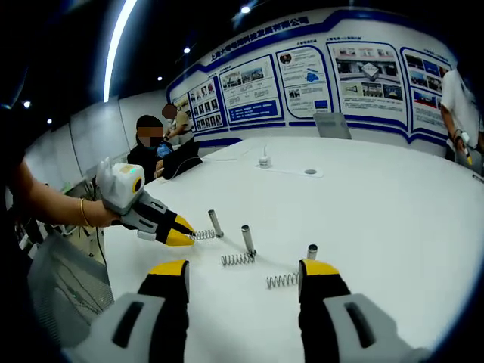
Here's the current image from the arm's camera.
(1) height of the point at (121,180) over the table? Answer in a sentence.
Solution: Relative to the table, the height of the point at (121,180) is 0.166 metres.
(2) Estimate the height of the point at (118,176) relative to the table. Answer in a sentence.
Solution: Measured up from the table, the point at (118,176) is at 0.173 metres.
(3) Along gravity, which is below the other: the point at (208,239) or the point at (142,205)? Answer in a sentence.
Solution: The one that's lower is the point at (208,239).
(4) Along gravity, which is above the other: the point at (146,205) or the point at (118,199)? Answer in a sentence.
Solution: The one that's higher is the point at (118,199).
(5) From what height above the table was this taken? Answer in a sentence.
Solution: The lens's height over the table is 0.202 metres.
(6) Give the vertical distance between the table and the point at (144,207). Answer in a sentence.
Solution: The point at (144,207) is 0.098 metres above the table.
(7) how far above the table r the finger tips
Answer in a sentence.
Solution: The tool tip's height over the table is 0.093 metres.
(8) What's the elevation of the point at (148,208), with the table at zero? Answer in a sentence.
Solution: The point at (148,208) is 0.092 metres above the table.
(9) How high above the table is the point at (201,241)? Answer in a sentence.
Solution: Measured up from the table, the point at (201,241) is at 0.000 metres.
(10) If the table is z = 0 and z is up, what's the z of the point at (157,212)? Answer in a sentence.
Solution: The point at (157,212) is 0.080 metres above the table.
